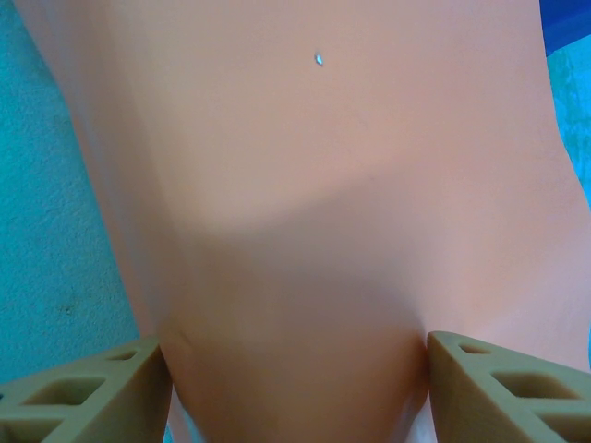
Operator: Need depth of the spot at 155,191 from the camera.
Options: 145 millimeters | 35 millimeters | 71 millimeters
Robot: 71 millimeters
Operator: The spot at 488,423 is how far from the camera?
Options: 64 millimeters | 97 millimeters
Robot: 64 millimeters
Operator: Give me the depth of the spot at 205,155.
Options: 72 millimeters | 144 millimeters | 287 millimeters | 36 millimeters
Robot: 72 millimeters
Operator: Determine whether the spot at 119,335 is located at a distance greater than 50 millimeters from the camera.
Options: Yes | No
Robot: Yes
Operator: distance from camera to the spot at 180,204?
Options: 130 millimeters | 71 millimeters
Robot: 71 millimeters
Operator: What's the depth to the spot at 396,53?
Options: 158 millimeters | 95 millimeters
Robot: 95 millimeters
